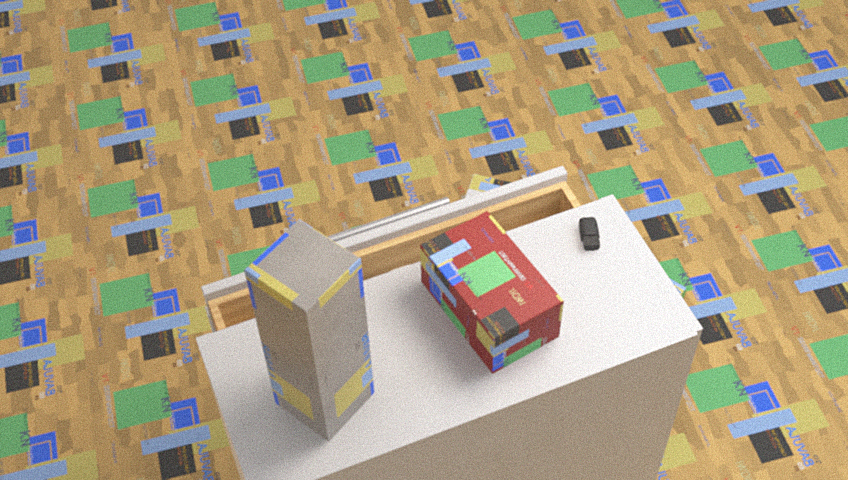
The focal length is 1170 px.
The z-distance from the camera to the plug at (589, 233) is 122 cm.
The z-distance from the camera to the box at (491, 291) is 111 cm.
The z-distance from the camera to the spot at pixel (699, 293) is 175 cm.
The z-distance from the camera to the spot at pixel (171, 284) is 178 cm.
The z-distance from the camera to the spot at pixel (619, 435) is 127 cm.
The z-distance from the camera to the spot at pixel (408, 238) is 127 cm.
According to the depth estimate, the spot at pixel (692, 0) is 215 cm from the camera.
